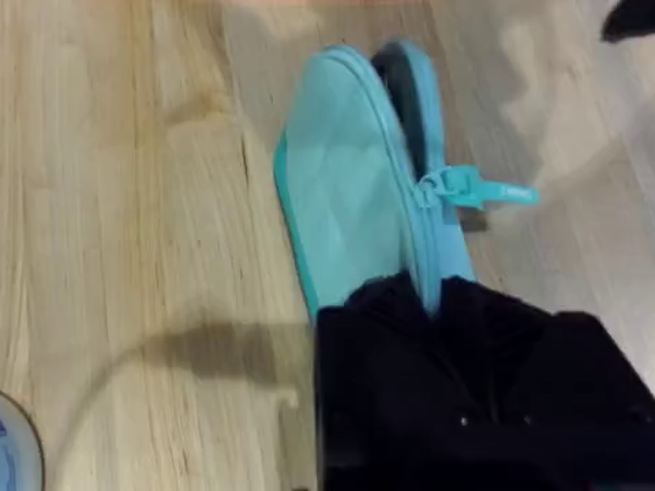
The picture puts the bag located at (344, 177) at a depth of 210 mm.
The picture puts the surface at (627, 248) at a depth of 291 mm.
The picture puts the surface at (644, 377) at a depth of 274 mm.
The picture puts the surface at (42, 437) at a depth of 263 mm.
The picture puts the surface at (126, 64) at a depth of 319 mm.
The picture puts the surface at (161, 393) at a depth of 270 mm.
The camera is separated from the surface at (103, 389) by 270 mm.
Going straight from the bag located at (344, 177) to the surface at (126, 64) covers 197 mm.
